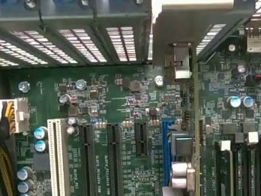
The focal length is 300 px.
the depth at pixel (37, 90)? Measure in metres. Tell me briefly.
Maybe 0.228 meters.
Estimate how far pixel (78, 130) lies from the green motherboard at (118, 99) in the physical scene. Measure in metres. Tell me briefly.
Close to 0.037 meters.
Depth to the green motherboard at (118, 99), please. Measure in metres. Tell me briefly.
I'd say 0.225 meters.
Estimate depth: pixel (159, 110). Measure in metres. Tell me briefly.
That's 0.223 meters.
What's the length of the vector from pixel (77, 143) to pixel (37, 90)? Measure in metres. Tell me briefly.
I get 0.049 meters.
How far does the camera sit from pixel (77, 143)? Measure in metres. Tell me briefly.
Maybe 0.222 meters.
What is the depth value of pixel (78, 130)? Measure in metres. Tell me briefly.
0.221 meters, roughly.
